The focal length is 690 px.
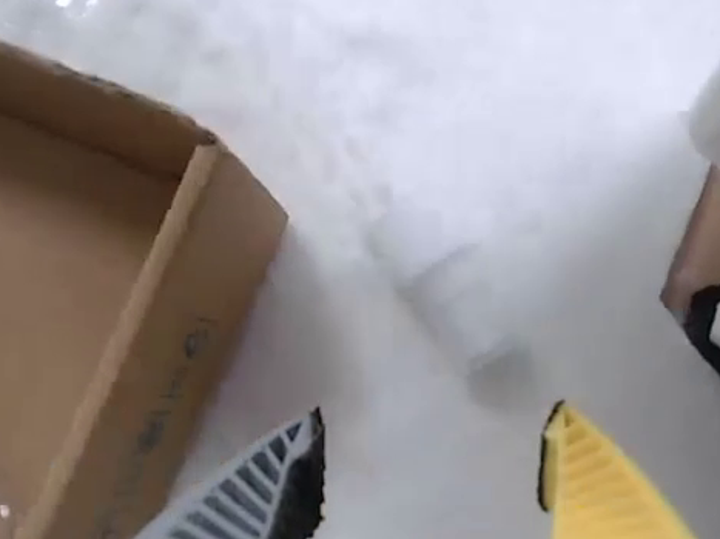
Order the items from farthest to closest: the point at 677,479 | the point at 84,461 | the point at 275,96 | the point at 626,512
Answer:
the point at 275,96
the point at 677,479
the point at 84,461
the point at 626,512

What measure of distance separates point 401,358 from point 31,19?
15.3 cm

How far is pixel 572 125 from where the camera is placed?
186 millimetres

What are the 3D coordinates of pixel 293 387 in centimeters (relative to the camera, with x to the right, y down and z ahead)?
(-1.7, 3.0, 17.8)

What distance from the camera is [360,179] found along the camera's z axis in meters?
0.19

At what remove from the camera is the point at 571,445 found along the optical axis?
114 mm

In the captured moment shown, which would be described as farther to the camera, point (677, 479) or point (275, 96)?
point (275, 96)

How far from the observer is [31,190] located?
0.20m

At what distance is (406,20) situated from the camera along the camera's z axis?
200 millimetres

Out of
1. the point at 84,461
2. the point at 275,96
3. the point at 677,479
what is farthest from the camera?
the point at 275,96

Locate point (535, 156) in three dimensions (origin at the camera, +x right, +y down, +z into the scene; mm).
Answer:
(46, -30, 185)

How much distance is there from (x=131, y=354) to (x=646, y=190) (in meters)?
0.13

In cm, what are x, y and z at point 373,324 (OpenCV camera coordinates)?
(0.4, 1.4, 17.9)

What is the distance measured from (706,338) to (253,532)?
4.73 inches

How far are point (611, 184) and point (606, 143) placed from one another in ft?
0.04

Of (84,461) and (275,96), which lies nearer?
(84,461)

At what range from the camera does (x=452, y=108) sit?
0.627ft

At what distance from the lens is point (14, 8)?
21.8cm

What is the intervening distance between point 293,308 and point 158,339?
0.179 ft

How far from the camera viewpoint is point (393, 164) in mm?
189

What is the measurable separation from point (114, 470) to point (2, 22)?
0.504 feet

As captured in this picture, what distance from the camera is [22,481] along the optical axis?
18.1 centimetres
